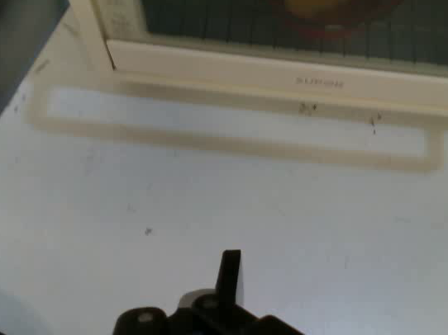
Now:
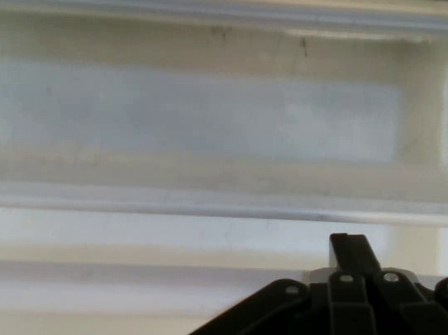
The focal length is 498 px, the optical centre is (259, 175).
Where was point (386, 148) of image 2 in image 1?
[444, 213]
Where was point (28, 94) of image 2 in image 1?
[160, 161]
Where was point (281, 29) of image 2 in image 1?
[355, 114]
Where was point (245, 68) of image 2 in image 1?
[327, 144]
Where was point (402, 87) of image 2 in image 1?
out of view
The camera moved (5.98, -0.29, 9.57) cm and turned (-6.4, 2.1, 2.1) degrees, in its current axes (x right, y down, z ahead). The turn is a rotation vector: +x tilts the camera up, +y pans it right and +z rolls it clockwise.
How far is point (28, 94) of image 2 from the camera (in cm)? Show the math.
Same point in image 1: (160, 161)
Lens distortion: small
Corrected for the turn = (160, 161) rotated by (6.4, -2.1, -2.1) degrees = (138, 109)
Disparity in x = 138 - 28 = 110 px
Pixels from centre = 138 - 259 = -121 px
Depth = (focal length × move right - pixels from centre × move ahead) / disparity = (498 × 5.98 - (-121) × 9.57) / 110 = (2978.04 - (-1157.97)) / 110 = 4136.01 / 110 = 37.6 cm
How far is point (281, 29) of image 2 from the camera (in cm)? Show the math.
Same point in image 1: (355, 114)
Lens distortion: small
Corrected for the turn = (355, 114) rotated by (6.4, -2.1, -2.1) degrees = (335, 54)
Disparity in x = 335 - 281 = 54 px
Pixels from centre = 335 - 259 = 76 px
Depth = (focal length × move right - pixels from centre × move ahead) / disparity = (498 × 5.98 - 76 × 9.57) / 54 = (2978.04 - 727.32) / 54 = 2250.72 / 54 = 41.7 cm
